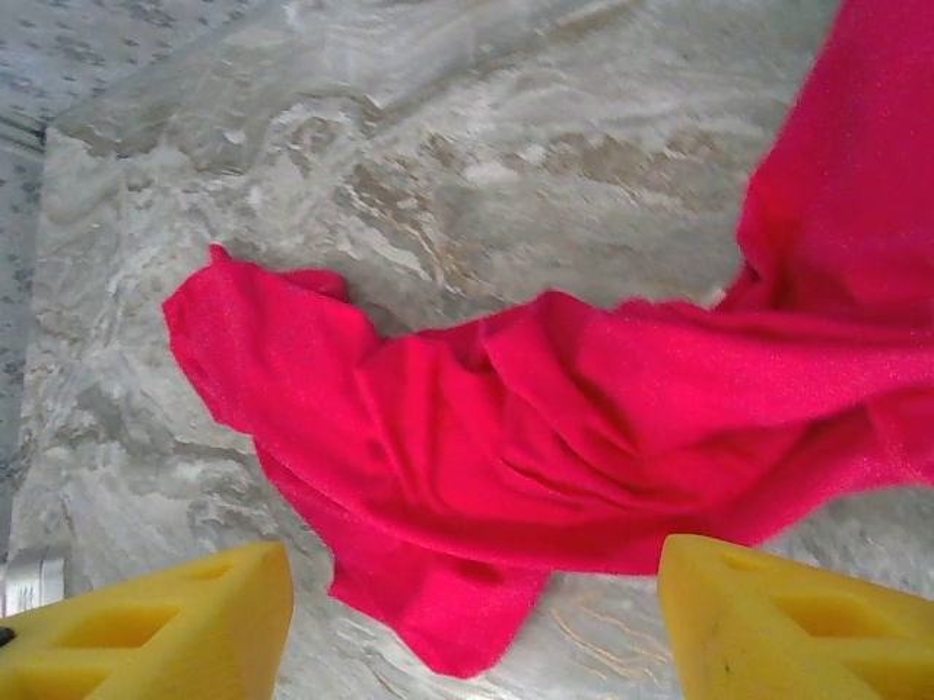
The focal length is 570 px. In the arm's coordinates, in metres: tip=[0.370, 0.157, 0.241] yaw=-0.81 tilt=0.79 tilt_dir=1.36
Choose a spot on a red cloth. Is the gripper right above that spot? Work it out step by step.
Red cloth: pixel (472, 460)
Spot straight below the gripper: (668, 498)
Gap right in the picture ≈ -0.097 m
Gap up in the picture ≈ 0.017 m
Picture right, in the arm's axes = (cos(yaw), sin(yaw)) = (cos(-0.81), sin(-0.81)) = (0.689, -0.724)
Picture up, in the arm's axes = (-sin(yaw), cos(yaw)) = (0.724, 0.689)
Move = gap right × picture right + gap up × picture up = -0.097 × (0.689, -0.724) + 0.017 × (0.724, 0.689) = (-0.055, 0.082) m
Goal = tip + move = (0.370, 0.157) + (-0.055, 0.082) = (0.315, 0.239) m
Length of the move = √((-0.055)² + 0.082²) = 0.099 m
Lined up (within 0.02 m)? 0.099 ≥ 0.02, so no
